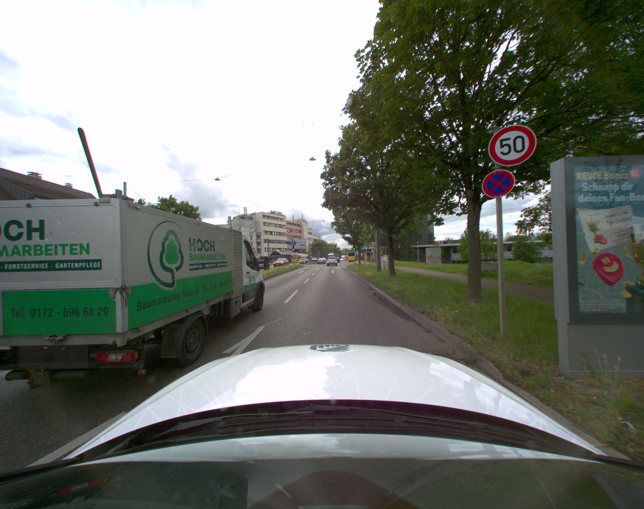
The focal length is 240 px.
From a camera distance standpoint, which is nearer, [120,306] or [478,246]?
[120,306]

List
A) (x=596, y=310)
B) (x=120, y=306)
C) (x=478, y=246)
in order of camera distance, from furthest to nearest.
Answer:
(x=478, y=246)
(x=596, y=310)
(x=120, y=306)

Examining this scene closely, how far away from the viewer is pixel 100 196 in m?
2.02

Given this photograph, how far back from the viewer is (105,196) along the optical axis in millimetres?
2050

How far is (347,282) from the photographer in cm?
1351

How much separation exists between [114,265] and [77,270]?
0.32 meters

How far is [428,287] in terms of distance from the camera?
877 cm

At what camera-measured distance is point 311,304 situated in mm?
7738

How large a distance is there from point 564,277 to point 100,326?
4825mm

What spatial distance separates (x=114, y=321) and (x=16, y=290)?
0.73 m

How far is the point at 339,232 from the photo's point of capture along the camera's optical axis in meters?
29.6

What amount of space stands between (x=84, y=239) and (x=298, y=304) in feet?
20.2

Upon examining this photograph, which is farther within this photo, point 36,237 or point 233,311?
point 233,311

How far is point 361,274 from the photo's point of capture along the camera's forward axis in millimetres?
17120

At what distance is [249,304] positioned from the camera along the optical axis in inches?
239

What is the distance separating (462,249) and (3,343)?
52750 millimetres

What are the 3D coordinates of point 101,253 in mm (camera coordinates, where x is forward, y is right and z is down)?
(2024, -1885, 7)

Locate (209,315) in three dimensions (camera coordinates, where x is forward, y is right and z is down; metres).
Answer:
(4.30, -2.08, 1.10)

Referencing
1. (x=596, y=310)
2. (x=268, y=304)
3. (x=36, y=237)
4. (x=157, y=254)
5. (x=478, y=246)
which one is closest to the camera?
(x=36, y=237)

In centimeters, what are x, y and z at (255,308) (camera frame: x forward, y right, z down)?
(647, -192, 146)

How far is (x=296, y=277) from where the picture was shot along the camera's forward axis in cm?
1753

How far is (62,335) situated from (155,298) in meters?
0.90

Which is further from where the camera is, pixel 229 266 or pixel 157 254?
pixel 229 266
